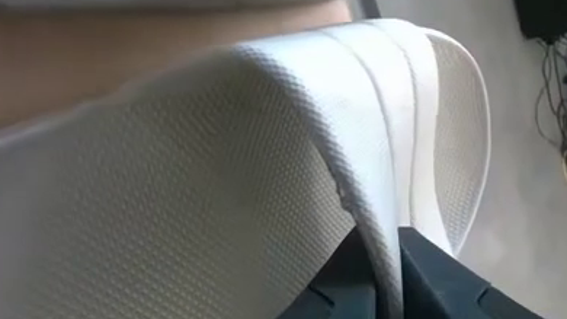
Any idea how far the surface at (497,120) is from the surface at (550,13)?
Approximately 589 millimetres.
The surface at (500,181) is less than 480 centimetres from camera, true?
Yes.
